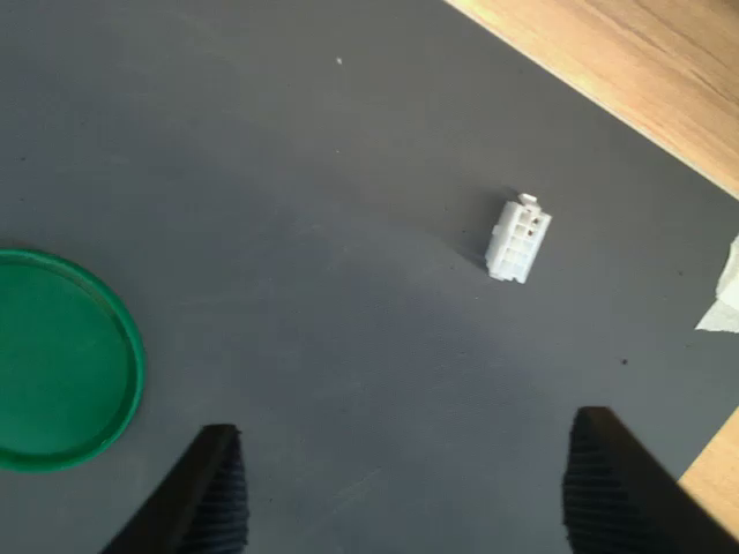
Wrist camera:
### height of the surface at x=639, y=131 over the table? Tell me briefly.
It's 0.0 cm up.

